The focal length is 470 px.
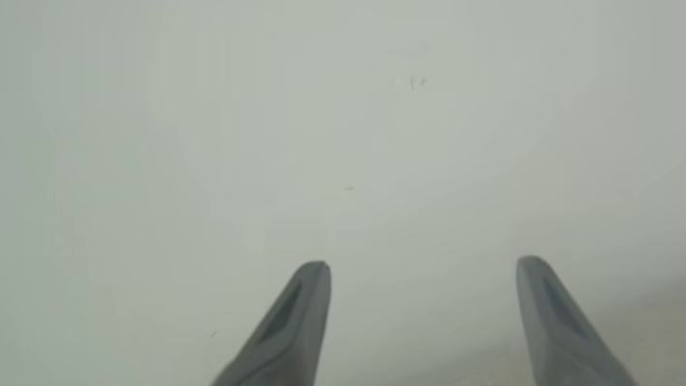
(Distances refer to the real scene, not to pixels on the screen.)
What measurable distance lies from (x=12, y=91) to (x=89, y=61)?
81mm

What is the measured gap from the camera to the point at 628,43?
504 mm

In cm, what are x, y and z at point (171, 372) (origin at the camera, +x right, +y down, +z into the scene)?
(-20.6, 21.8, 60.1)

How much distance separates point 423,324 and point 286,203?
223mm

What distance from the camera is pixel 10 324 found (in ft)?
1.934

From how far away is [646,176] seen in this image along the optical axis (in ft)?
1.746

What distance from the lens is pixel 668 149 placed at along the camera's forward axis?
525 mm

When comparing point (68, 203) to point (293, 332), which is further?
point (68, 203)

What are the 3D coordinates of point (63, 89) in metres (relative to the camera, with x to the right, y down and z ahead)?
(-0.272, -0.100, 0.535)

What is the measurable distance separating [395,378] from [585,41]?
1.553 feet

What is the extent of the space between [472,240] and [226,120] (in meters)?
0.304

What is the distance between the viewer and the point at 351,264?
56.6cm

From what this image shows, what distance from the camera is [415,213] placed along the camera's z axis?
551mm

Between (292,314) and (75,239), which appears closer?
(292,314)

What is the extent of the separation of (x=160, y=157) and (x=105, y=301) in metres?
0.182

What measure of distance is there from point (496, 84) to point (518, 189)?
12.6cm

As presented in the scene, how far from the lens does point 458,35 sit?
0.511 metres

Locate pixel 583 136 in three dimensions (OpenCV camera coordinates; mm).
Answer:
(284, -70, 526)

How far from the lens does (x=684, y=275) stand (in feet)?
1.817

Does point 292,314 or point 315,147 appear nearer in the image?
point 292,314

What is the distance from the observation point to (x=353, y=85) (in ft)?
1.728
